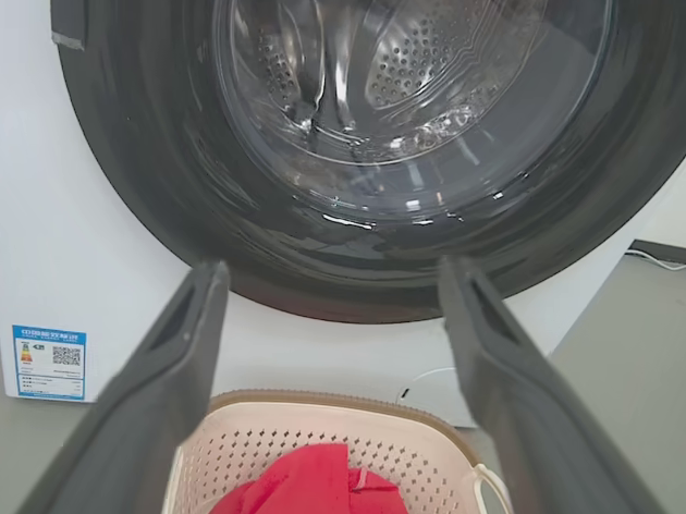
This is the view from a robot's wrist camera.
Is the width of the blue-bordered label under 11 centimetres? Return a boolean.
true
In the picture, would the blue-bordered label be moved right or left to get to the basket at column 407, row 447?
right
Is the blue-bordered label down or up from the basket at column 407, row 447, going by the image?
up
